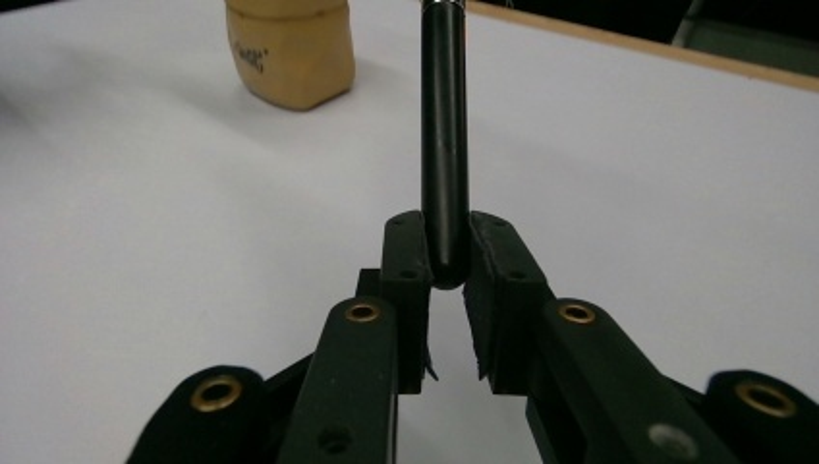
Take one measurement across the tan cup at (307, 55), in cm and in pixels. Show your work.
Actual size ~ 7.6 cm
Edge pixels: (232, 55), (352, 55)
Apparent size = 352 - 232 = 120 px
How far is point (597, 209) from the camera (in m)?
0.204
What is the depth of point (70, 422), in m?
0.132
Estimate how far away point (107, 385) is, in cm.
14.1
